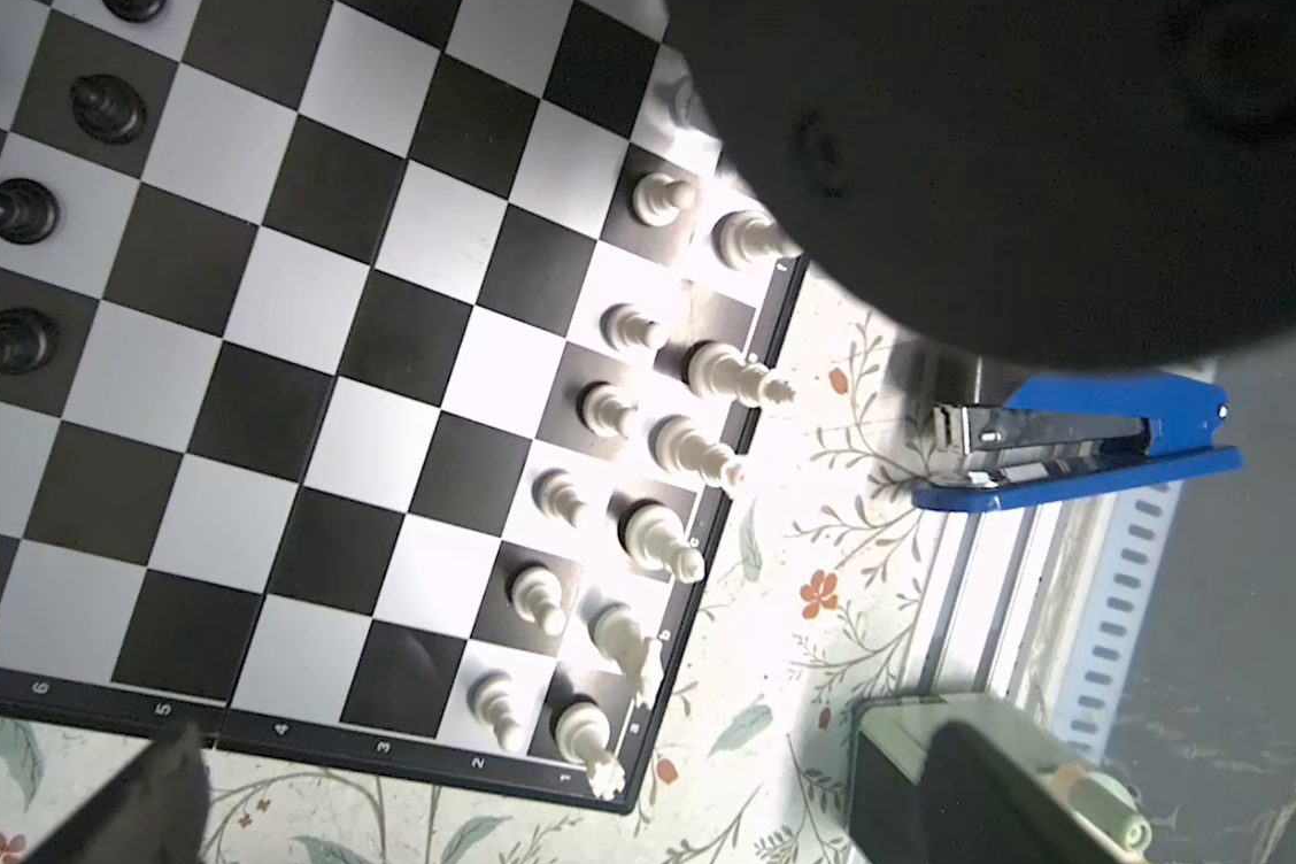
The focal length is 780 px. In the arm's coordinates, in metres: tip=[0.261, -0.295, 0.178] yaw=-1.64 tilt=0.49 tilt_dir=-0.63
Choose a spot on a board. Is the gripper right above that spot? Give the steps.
Board: at (221, 524)
Where the gripper would land: (419, 475)
Offset right in the picture ≈ -0.056 m
Offset up in the picture ≈ -0.010 m
Picture right, in the arm's axes = (cos(yaw), sin(yaw)) = (cos(-1.64), sin(-1.64)) = (-0.069, -0.998)
Picture up, in the arm's axes = (-sin(yaw), cos(yaw)) = (0.998, -0.069)
Move = offset right × picture right + offset up × picture up = -0.056 × (-0.069, -0.998) + (-0.010) × (0.998, -0.069) = (-0.006, 0.057) m
New position = tip + move = (0.261, -0.295) + (-0.006, 0.057) = (0.255, -0.238) m
Distance to move = √((-0.006)² + 0.057²) = 0.057 m
Lined up (within 0.02 m)? 0.057 ≥ 0.02, so no
